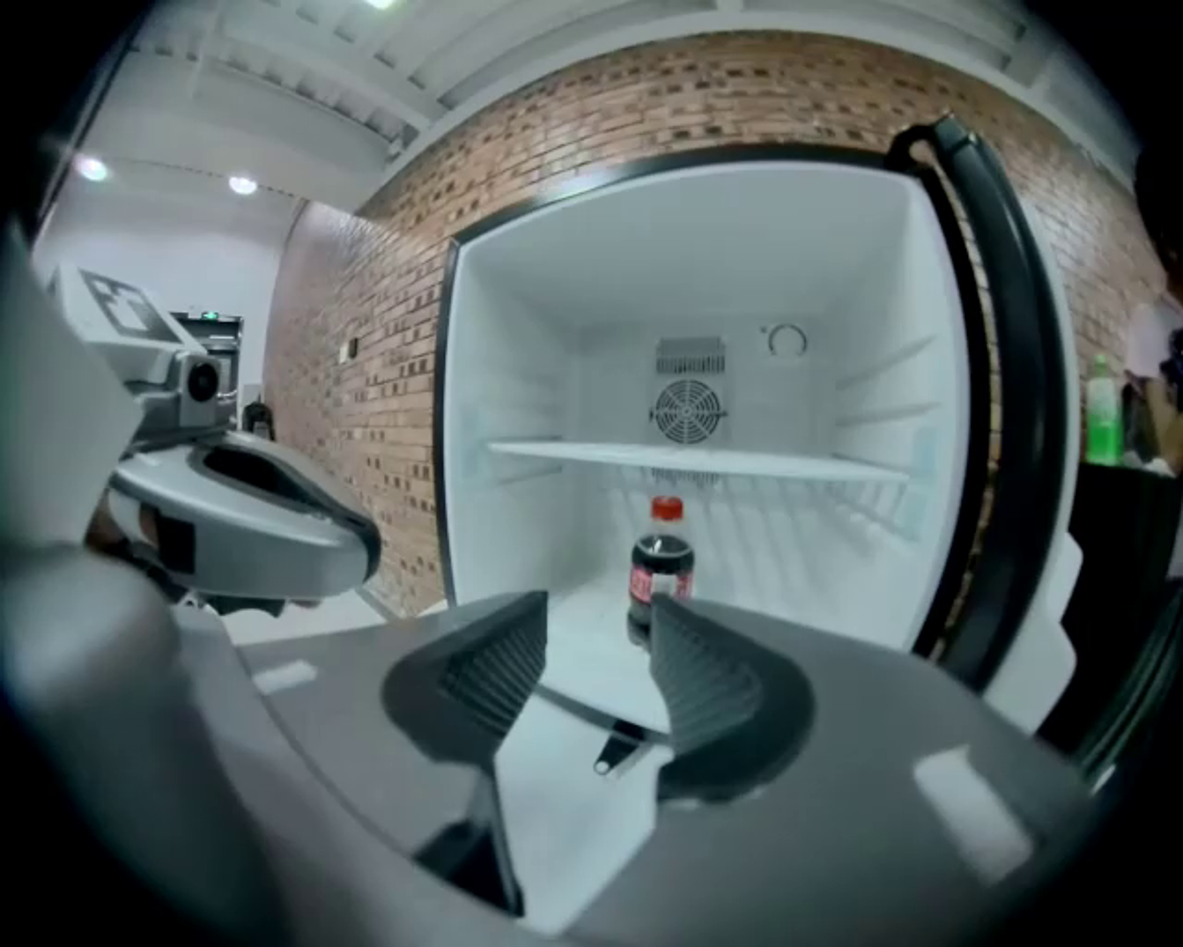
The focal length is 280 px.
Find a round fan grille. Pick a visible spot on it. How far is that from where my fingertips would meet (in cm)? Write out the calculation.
Where the fingertips would meet: at (576, 594), depth: about 10.7 cm
Round fan grille: at (688, 413), depth: about 33.4 cm
Forward = object depth - fingertip depth = 33.4 - 10.7 = 22.7 cm
Right of the fingertips: about 12.5 cm
Down from the fingertips: about -11.5 cm
Distance = sqrt(forward^2 + right^2 + down^2) = sqrt(22.7^2 + 12.5^2 + (-11.5)^2) = 28.4 cm
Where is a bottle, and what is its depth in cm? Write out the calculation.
Pixel: (662, 557)
Edge pixels: (633, 568), (692, 571)
Apparent size = sqrt((692 - 633)^2 + (571 - 568)^2) = 59 px
Actual size: about 5.3 cm
Depth = focal length * actual size / apparent size = 280 * 5.3 / 59 = 25.2 cm
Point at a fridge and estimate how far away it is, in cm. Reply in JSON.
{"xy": [753, 333], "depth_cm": 29.7}
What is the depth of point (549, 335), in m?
0.35
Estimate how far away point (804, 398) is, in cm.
27.6
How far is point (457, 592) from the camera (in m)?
0.26
